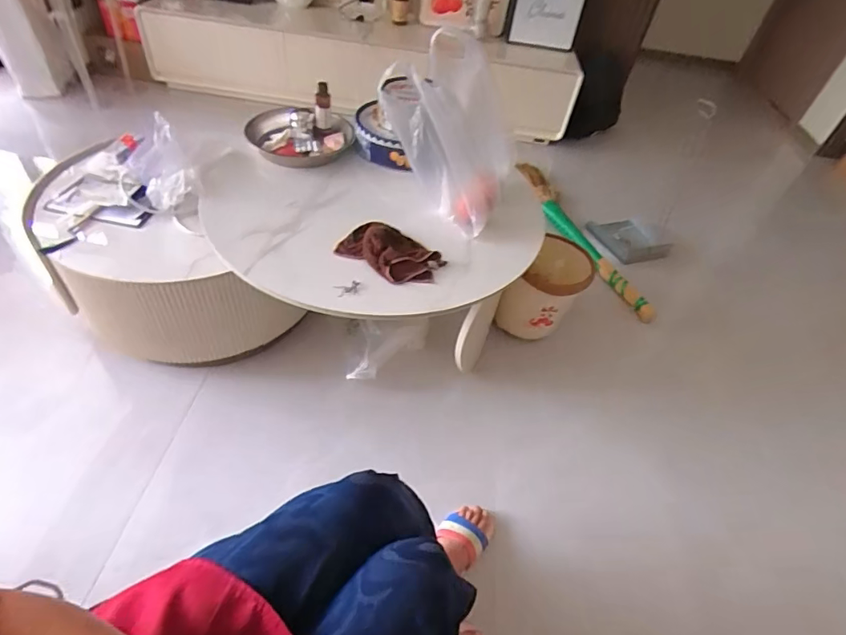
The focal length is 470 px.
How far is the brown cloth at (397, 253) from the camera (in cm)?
95.4
